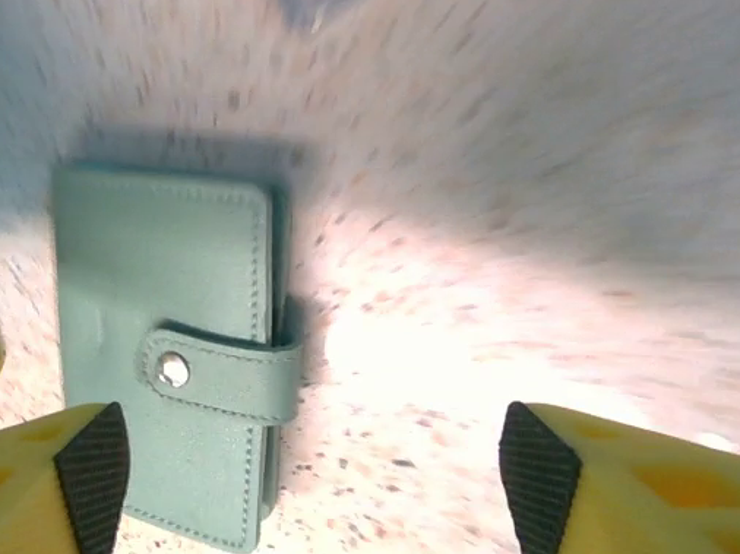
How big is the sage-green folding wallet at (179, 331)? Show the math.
Real size ≈ 10.9 cm
Opposite edges: (171, 174), (190, 537)
Apparent size = √((190 - 171)² + (537 - 174)²) = 363 px
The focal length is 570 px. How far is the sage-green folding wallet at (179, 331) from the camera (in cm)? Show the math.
Depth = focal length × real size / apparent size = 570 × 10.9 / 363 = 17.1 cm
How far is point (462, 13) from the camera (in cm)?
13.1
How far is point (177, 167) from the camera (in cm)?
16.7
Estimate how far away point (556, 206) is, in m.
0.131
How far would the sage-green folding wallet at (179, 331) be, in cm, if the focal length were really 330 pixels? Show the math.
Depth = focal length × real size / apparent size = 330 × 10.9 / 363 = 9.9 cm
